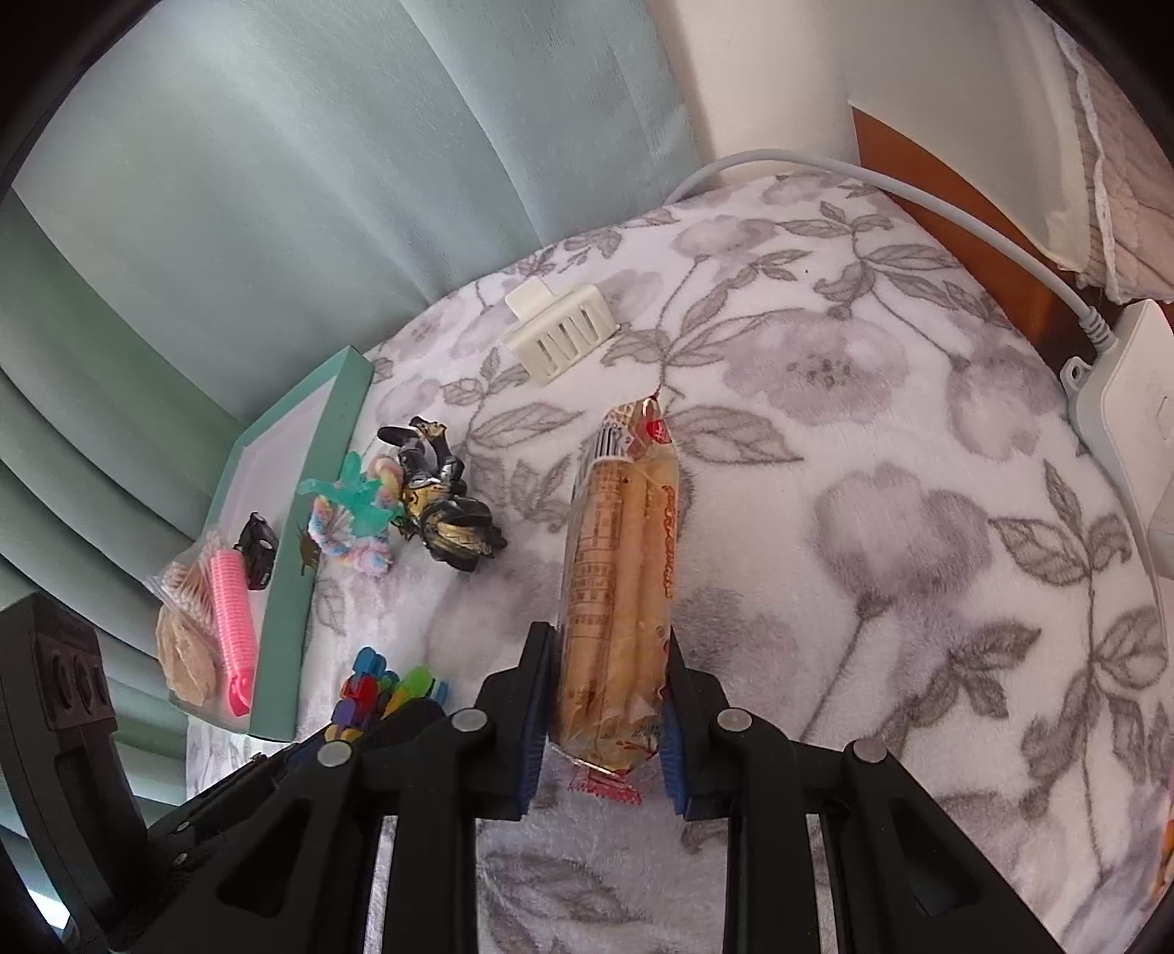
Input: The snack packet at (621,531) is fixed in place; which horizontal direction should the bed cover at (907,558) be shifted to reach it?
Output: left
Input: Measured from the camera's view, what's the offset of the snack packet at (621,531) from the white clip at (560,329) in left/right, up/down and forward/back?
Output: right by 22 mm, then down by 91 mm, then back by 98 mm
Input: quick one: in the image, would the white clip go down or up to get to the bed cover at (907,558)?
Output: down
